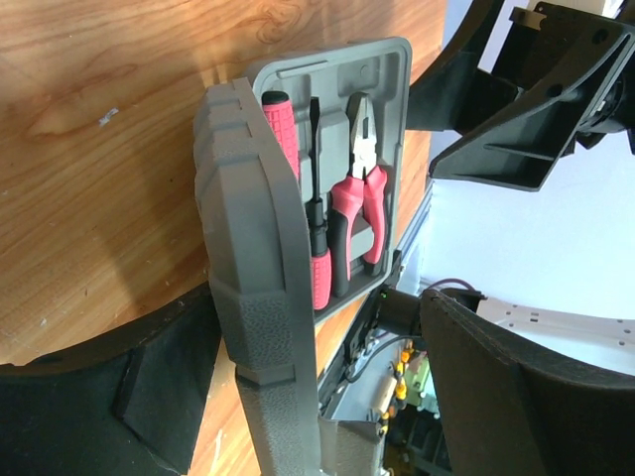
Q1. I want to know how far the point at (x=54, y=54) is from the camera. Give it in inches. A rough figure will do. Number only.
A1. 5

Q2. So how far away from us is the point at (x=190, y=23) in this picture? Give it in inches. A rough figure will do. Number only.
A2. 6

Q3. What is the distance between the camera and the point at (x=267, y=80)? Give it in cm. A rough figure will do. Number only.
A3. 17

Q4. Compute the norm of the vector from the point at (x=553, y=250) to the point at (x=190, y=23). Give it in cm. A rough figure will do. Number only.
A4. 77

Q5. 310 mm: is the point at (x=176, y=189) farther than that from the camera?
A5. Nope.

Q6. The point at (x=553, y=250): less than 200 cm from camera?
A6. Yep.

